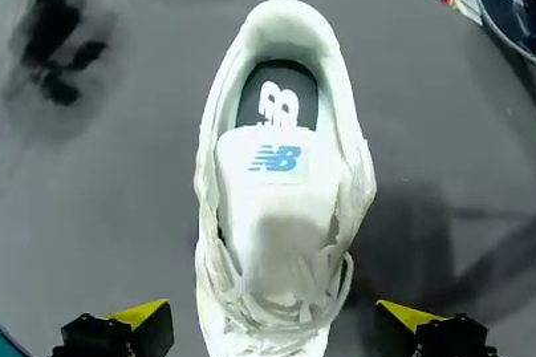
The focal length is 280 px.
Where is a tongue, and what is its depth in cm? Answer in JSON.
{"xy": [277, 173], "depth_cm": 14.4}
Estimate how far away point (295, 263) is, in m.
0.141
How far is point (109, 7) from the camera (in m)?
0.233
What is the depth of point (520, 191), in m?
0.247
